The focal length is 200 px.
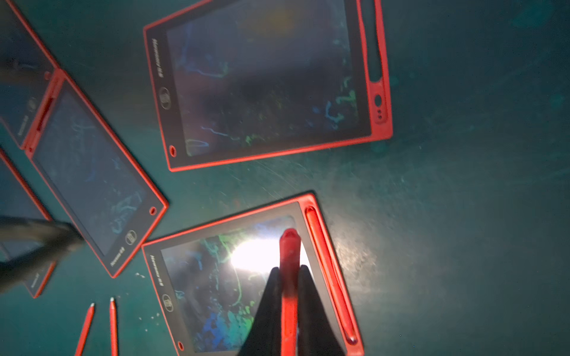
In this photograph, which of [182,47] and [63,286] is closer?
[182,47]

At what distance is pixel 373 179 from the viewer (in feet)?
0.54

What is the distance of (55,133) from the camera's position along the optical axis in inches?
10.69

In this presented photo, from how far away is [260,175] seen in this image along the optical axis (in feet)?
0.63

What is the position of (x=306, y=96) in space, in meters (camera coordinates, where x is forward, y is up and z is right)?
(0.173, 0.058, 0.019)

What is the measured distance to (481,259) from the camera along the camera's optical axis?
0.15 meters

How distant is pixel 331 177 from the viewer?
17.4 cm

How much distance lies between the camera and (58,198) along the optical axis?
0.932 feet

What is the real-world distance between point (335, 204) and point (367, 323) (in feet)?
0.34

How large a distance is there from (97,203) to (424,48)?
38.9 cm

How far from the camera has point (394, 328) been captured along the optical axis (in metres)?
0.17

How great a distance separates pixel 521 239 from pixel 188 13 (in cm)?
32.9

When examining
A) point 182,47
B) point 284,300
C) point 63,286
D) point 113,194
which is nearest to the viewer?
point 284,300

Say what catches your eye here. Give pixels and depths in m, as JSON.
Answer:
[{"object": "writing tablet", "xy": [216, 277], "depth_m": 0.220}, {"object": "stylus", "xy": [289, 252], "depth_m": 0.092}]

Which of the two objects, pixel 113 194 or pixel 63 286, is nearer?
pixel 113 194

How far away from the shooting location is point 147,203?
23.6 cm

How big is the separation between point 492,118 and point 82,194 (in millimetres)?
444

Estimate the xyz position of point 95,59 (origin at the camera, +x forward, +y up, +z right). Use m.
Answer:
(0.238, 0.122, -0.228)
